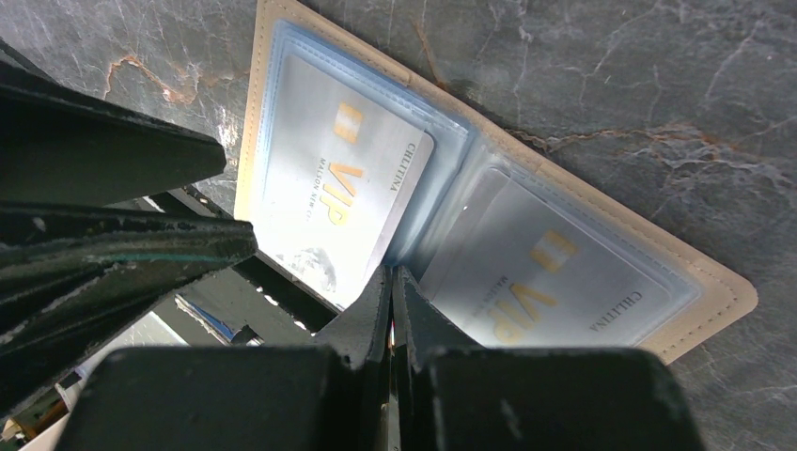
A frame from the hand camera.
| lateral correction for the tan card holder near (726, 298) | Right. |
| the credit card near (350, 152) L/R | Left. |
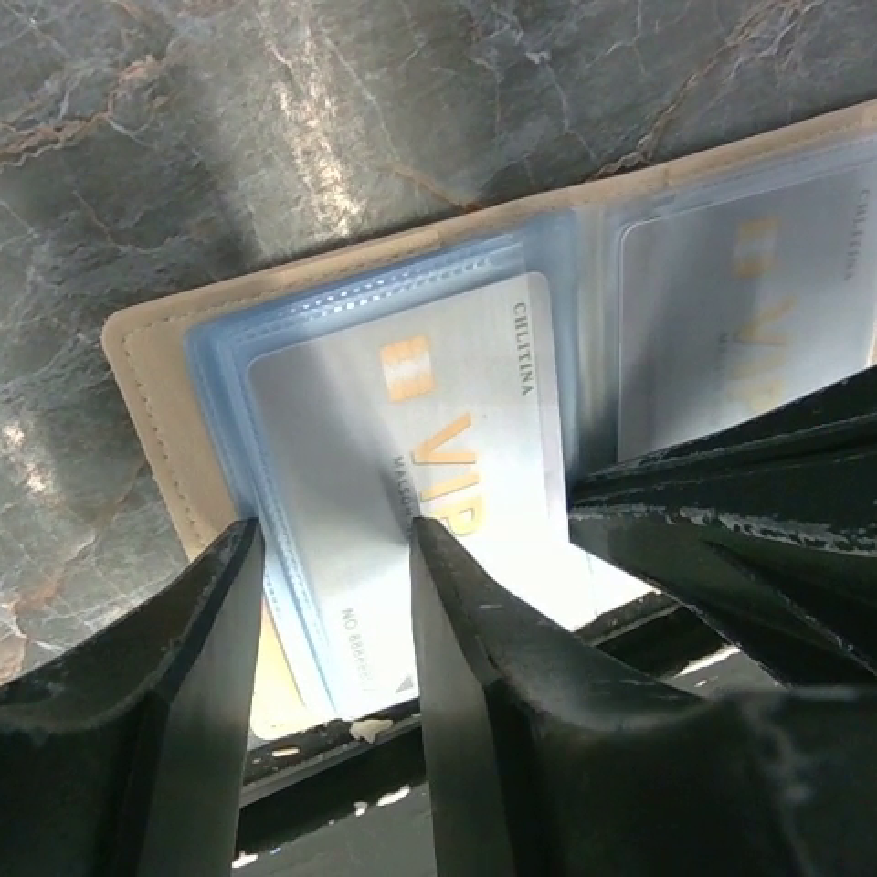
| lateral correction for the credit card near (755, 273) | Right. |
